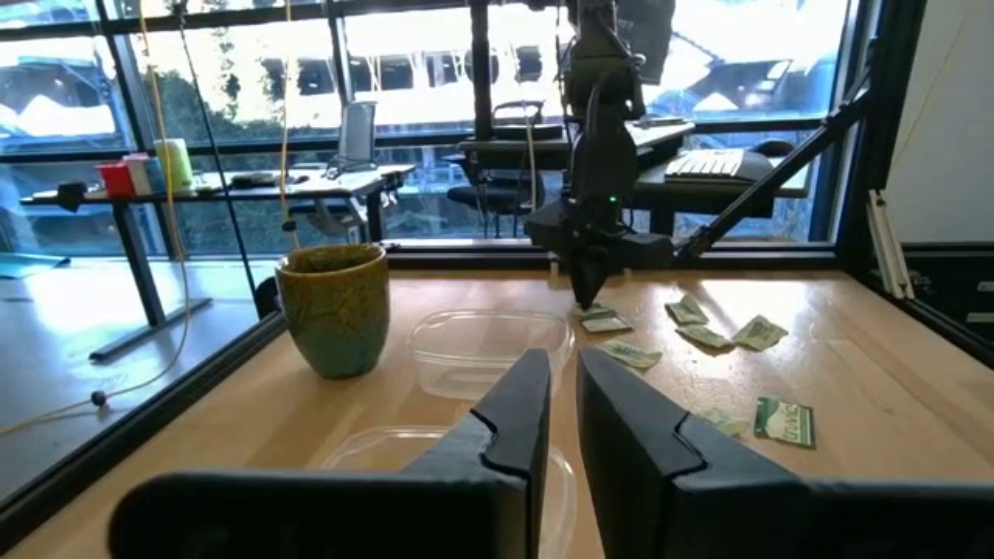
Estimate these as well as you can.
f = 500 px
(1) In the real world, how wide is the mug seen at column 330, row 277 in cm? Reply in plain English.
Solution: Side to side, the width of the mug seen at column 330, row 277 is about 9 cm.
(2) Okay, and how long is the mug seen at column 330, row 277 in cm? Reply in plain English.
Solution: The object referred to as the mug seen at column 330, row 277 is roughly 13 cm long.
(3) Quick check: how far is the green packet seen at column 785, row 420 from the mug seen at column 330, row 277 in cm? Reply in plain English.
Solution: From the green packet seen at column 785, row 420 to the mug seen at column 330, row 277 it is 39 cm.
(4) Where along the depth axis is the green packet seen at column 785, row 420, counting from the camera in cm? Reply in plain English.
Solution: Along the camera's viewing axis, the green packet seen at column 785, row 420 is 39 cm out.
